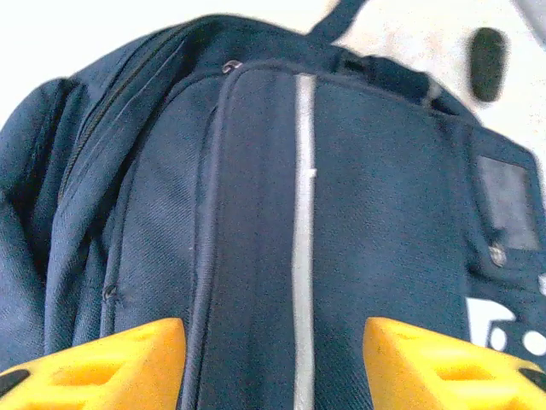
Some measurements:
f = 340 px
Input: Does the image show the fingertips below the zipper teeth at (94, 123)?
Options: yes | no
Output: yes
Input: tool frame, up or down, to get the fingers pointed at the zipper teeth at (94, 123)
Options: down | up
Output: up
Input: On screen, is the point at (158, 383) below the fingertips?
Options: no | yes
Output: yes
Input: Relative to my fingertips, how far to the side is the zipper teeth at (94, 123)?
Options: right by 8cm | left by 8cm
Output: left by 8cm
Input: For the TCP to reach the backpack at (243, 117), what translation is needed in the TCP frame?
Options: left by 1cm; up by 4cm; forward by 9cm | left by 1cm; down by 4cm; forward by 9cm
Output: left by 1cm; up by 4cm; forward by 9cm
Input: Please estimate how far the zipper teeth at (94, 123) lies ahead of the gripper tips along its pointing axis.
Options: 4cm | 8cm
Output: 8cm
